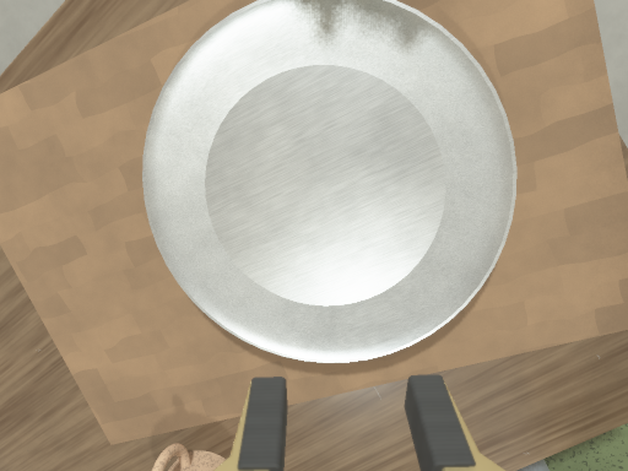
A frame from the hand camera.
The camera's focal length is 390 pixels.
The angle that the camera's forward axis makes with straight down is 17°.
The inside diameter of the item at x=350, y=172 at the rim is 27 centimetres.
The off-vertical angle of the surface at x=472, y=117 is 70°.
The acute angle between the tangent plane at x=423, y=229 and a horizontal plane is 0°.
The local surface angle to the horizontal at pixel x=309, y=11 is 23°.
